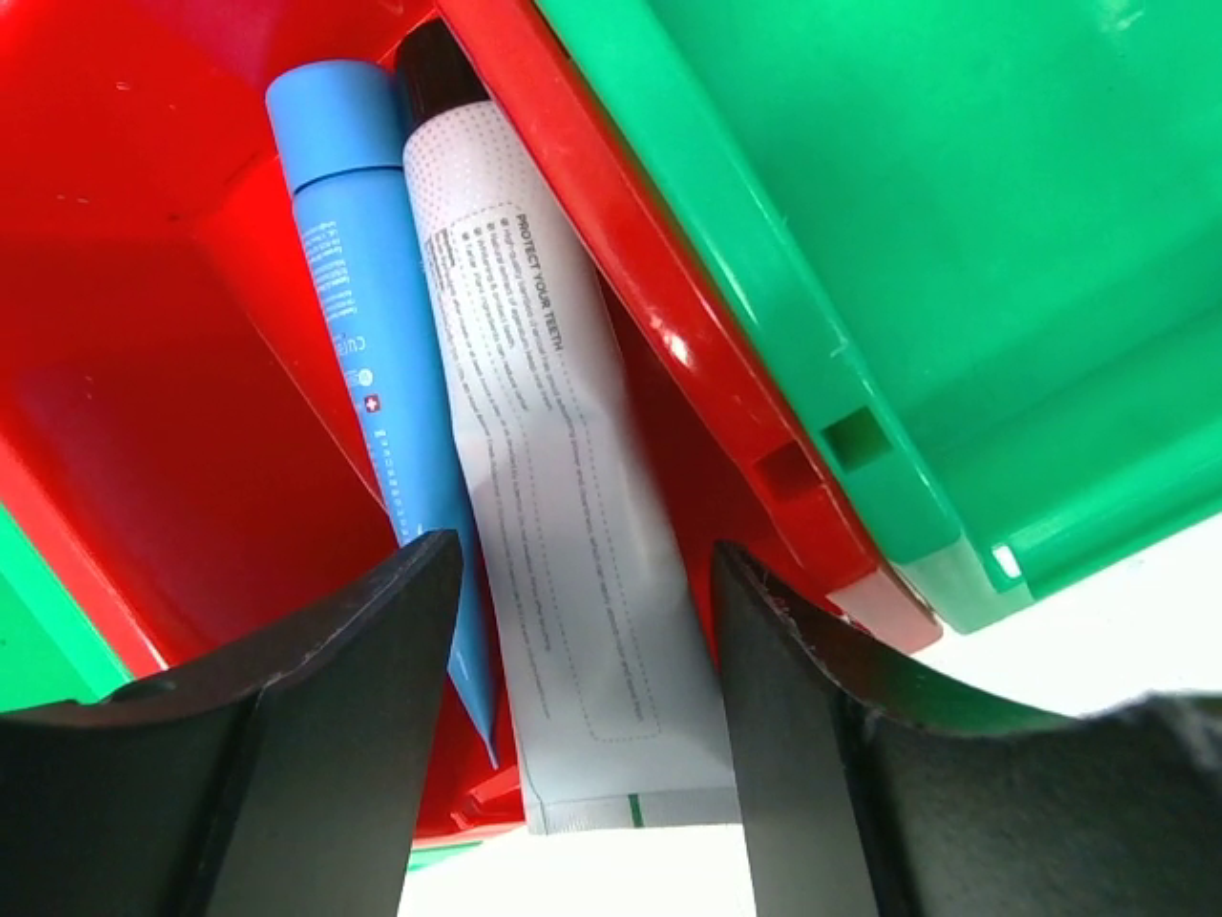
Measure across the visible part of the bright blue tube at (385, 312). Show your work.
True size ≈ 13.9 cm
Opposite edges: (323, 64), (490, 733)
Size in the image = √((490 - 323)² + (733 - 64)²) = 690 px
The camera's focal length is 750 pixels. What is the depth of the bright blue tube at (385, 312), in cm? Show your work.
Depth = focal length · true size / size in the image = 750 · 13.9 / 690 = 15.1 cm
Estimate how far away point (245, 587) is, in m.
0.153
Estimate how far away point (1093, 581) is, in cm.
16.8
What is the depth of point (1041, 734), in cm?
4.1
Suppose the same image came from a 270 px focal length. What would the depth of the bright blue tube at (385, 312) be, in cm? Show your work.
Depth = focal length · true size / size in the image = 270 · 13.9 / 690 = 5.4 cm
